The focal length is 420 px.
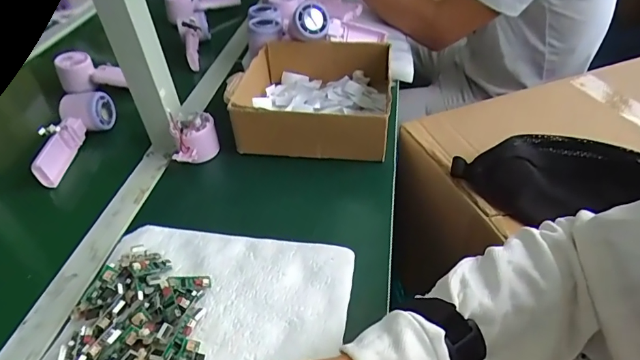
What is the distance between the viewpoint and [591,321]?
0.32m

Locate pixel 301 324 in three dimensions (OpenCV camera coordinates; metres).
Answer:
(-0.016, 0.127, 0.372)

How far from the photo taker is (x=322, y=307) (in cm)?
38.2

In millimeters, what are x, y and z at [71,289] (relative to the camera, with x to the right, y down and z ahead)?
(-243, 107, 418)

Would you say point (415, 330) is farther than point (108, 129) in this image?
No

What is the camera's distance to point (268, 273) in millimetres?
415

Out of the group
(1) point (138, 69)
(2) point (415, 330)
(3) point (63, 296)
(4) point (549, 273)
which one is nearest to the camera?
(2) point (415, 330)

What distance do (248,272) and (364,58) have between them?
374mm

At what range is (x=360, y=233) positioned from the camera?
45.8 centimetres

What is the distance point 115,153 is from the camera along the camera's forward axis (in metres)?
0.64

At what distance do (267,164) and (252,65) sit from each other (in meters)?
0.16

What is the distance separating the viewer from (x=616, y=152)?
459 mm

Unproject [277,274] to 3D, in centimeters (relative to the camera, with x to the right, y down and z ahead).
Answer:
(-4.2, 9.2, 41.3)

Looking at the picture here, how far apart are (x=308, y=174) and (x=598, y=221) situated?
31.3cm

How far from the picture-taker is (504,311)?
300mm

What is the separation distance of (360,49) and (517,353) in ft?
1.52

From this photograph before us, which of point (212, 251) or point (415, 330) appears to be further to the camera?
point (212, 251)

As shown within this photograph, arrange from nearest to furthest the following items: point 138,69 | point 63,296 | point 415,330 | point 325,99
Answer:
point 415,330
point 63,296
point 138,69
point 325,99

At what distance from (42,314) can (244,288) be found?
19.0 centimetres

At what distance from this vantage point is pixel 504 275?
311mm

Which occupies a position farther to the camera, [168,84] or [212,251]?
[168,84]

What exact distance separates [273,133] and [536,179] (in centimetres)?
31.1

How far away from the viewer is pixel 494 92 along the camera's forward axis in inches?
34.68
